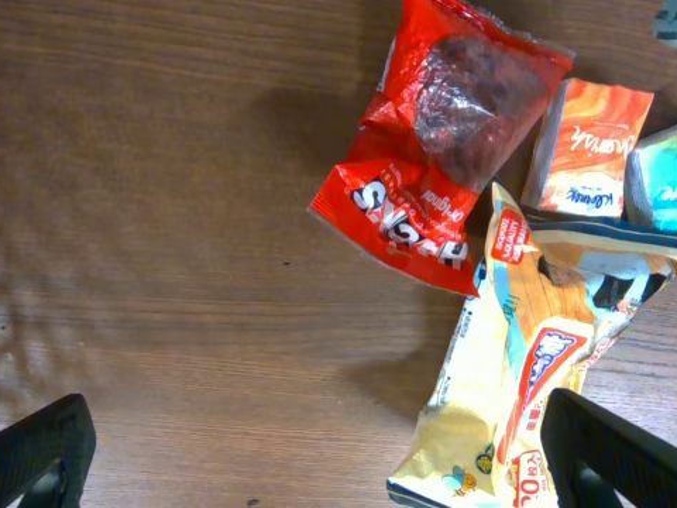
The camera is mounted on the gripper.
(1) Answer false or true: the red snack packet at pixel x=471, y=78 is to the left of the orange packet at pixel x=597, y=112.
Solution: True.
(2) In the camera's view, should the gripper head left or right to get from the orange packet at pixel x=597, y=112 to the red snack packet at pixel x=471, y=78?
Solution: Left.
